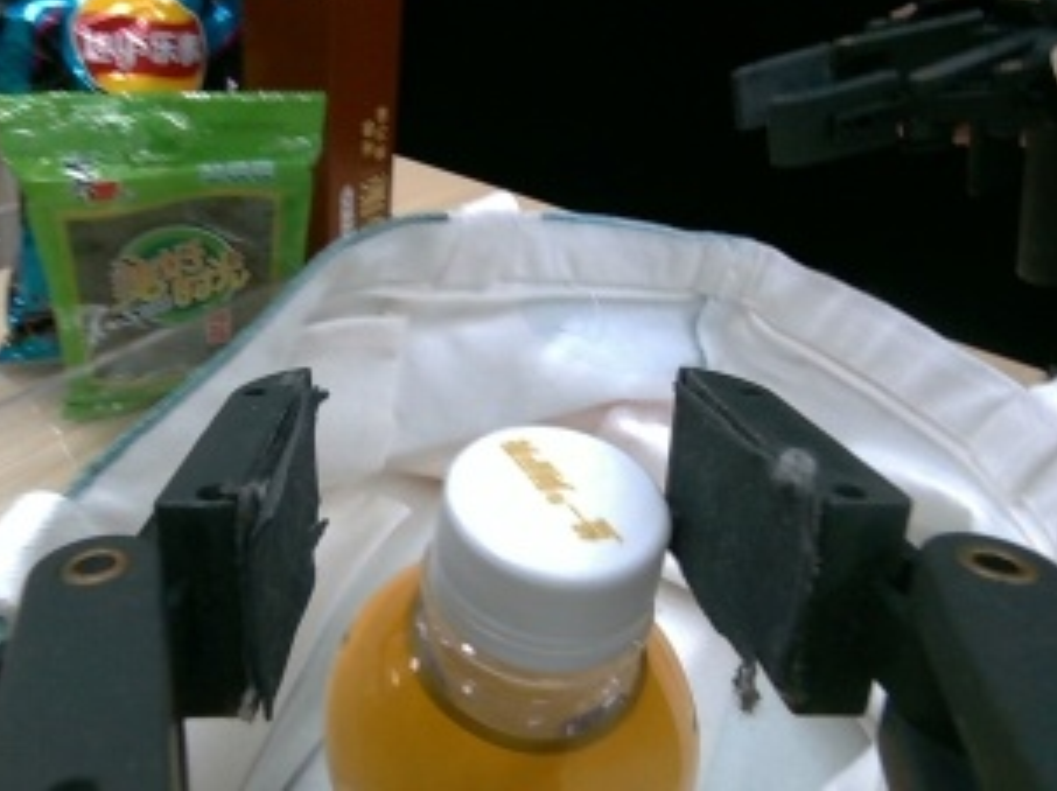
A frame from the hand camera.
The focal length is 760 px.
The real-world width of the white cap is close to 1.0 inches.
The distance separating the juice bottle @ [509, 677] and the brown box @ [323, 5] is roughly 11.1 inches.
Looking at the juice bottle and the brown box, the one further back is the brown box.
